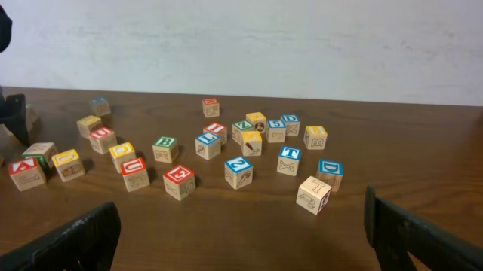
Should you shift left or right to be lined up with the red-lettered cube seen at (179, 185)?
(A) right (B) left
B

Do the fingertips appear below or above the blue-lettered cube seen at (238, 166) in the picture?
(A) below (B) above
A

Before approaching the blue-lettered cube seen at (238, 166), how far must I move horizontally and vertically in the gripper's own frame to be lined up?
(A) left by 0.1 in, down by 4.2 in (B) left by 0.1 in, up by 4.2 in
A

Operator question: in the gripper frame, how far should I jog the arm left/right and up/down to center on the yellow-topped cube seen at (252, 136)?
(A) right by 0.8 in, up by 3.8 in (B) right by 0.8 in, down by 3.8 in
B

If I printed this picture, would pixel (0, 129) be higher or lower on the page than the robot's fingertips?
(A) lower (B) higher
B

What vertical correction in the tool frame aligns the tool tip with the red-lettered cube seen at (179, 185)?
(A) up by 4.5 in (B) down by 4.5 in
B

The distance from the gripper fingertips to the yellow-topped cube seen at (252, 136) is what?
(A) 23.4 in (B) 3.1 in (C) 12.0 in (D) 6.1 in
C

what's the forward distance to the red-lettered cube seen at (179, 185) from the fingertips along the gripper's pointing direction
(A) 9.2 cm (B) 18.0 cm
B

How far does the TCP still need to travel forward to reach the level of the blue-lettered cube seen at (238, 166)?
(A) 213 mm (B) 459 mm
A

